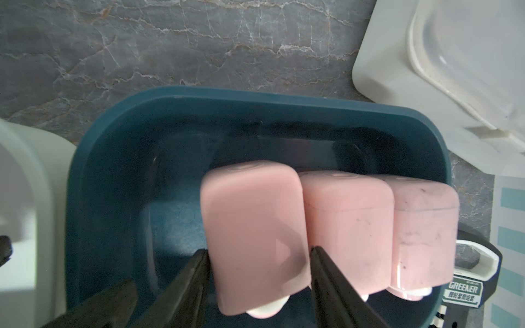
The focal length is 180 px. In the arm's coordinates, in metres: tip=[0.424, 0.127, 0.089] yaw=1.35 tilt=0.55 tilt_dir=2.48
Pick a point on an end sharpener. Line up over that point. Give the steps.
End sharpener: at (250, 224)
Going straight down, the gripper lands at: (259, 263)
Error right in the image: about -0.007 m
Error up in the image: about 0.020 m
Image right, in the arm's axes = (cos(yaw), sin(yaw)) = (cos(1.35), sin(1.35)) = (0.219, 0.976)
Image up, in the arm's axes = (-sin(yaw), cos(yaw)) = (-0.976, 0.219)
Move = error right * image right + error up * image up = -0.007 * (0.219, 0.976) + 0.020 * (-0.976, 0.219) = (-0.021, -0.002) m
New position = tip + move = (0.424, 0.127) + (-0.021, -0.002) = (0.403, 0.125) m
Distance to move = sqrt((-0.021)^2 + (-0.002)^2) = 0.021 m
Lined up to begin with (within 0.02 m)? 0.021 >= 0.02, so no
